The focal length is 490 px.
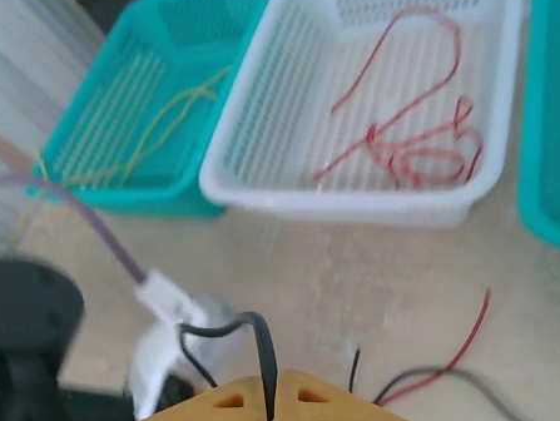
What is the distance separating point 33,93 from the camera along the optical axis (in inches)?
31.41

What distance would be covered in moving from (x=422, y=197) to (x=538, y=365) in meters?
0.153

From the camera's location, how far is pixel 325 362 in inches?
17.08

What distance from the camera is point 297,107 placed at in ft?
1.903

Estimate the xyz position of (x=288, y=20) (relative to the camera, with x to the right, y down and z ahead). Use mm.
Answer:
(10, -223, 584)

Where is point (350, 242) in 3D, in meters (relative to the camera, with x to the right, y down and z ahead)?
(0.069, 0.032, 0.487)

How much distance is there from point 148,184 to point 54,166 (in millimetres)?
119

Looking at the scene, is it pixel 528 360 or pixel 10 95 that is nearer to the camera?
pixel 528 360

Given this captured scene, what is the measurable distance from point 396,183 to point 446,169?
0.049 m

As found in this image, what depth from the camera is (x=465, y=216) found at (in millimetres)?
436

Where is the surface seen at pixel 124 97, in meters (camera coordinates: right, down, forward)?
(-0.226, -0.165, 0.715)

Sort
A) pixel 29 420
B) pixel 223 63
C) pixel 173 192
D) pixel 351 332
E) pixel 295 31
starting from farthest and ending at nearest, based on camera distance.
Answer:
pixel 223 63
pixel 295 31
pixel 173 192
pixel 351 332
pixel 29 420

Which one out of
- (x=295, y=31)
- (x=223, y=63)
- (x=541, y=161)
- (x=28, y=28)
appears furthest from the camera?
(x=28, y=28)

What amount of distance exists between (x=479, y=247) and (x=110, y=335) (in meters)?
0.401

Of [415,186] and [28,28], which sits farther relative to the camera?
[28,28]

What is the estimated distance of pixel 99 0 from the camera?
121.72 inches

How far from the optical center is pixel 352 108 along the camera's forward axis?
0.571m

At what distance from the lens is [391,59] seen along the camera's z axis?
58.6 centimetres

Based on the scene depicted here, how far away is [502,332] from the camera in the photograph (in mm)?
387

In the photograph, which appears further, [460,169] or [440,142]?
[440,142]

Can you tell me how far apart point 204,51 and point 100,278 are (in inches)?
14.64

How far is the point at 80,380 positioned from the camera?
0.539 meters

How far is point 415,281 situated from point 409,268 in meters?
0.014
